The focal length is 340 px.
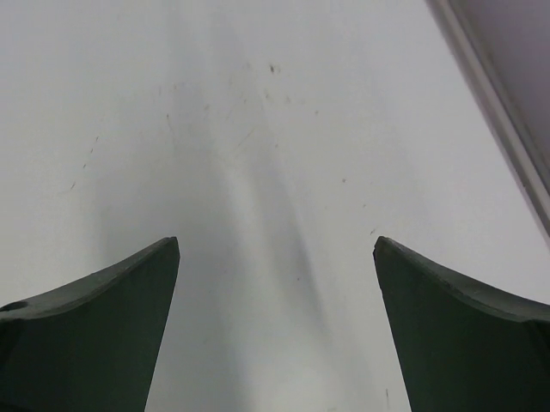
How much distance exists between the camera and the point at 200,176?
287mm

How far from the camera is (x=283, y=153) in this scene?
11.54 inches

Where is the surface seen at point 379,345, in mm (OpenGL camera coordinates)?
(79, -107, -249)

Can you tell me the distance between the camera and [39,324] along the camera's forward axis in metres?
0.064

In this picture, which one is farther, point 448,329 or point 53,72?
point 53,72

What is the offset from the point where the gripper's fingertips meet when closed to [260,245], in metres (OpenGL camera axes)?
(-0.010, -0.017, -0.121)

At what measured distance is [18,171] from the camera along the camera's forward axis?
0.940 ft

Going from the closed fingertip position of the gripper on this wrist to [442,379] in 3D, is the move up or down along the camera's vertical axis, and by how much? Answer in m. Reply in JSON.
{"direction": "down", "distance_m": 0.030}

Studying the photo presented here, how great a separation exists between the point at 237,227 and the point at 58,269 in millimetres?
145

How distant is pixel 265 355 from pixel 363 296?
8.7 cm

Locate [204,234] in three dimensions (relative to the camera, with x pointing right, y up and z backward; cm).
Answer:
(-5.7, -2.5, -27.2)

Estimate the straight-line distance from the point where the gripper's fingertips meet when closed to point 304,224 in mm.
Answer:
128

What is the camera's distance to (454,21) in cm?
33.3

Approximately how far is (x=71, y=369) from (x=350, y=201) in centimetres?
23.7

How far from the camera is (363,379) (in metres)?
0.243

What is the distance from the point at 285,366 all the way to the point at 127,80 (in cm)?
28.7

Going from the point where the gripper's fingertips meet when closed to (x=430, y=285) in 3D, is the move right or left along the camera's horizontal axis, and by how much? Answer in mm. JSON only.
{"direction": "right", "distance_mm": 46}

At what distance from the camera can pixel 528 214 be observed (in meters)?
0.278

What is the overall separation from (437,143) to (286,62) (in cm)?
15.9

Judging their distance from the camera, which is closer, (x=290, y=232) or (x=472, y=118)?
(x=290, y=232)

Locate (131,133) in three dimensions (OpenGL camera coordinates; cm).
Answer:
(-12.8, 6.3, -29.8)

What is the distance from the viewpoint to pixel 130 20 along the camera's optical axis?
0.334m

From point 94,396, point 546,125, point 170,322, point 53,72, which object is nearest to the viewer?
point 94,396

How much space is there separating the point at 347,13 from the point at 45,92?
0.991 ft

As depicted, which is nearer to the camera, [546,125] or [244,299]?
[244,299]

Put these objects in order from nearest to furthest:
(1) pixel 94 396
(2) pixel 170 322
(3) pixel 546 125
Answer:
(1) pixel 94 396, (2) pixel 170 322, (3) pixel 546 125

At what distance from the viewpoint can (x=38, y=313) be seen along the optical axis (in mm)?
70
